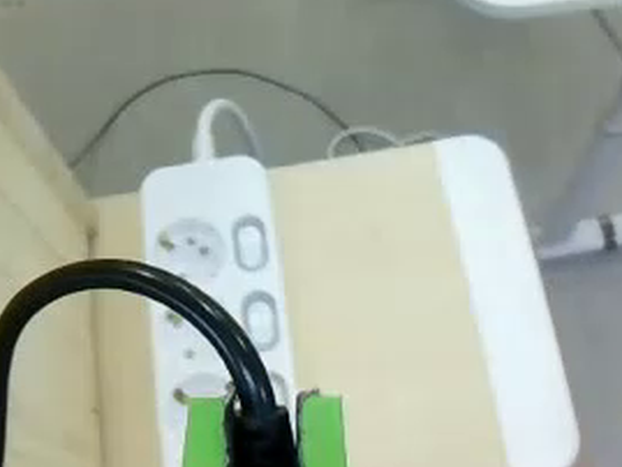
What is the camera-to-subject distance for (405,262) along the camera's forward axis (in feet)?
1.515

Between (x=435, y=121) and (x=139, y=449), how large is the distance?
123.3 cm

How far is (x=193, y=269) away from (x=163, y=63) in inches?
50.98

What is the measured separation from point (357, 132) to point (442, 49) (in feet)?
0.852

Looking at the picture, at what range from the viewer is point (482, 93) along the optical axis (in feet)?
5.200

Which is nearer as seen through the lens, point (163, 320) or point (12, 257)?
point (12, 257)

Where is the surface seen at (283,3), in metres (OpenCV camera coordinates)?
(-0.054, -0.476, 1.690)

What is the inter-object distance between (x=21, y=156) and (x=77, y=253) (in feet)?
0.295

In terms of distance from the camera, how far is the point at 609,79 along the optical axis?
158.6 cm

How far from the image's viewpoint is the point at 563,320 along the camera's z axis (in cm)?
141.2

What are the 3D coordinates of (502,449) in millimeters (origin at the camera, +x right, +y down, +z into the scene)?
(101, 112, 419)

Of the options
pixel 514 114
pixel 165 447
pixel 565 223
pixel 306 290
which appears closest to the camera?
pixel 165 447

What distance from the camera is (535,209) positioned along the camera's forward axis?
1.487m

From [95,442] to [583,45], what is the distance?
146.1cm

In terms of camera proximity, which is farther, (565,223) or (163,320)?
(565,223)

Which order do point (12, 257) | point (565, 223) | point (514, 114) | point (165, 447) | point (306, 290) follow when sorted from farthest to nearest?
1. point (514, 114)
2. point (565, 223)
3. point (306, 290)
4. point (165, 447)
5. point (12, 257)

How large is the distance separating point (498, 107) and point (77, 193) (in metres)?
1.244

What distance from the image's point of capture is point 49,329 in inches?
14.68

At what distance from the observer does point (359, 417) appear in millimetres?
431

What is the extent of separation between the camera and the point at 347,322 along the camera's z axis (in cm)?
45.0

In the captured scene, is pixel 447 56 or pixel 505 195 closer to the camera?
pixel 505 195

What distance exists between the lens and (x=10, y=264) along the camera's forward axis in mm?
331

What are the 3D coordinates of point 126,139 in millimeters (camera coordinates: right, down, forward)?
(-357, -182, 1586)
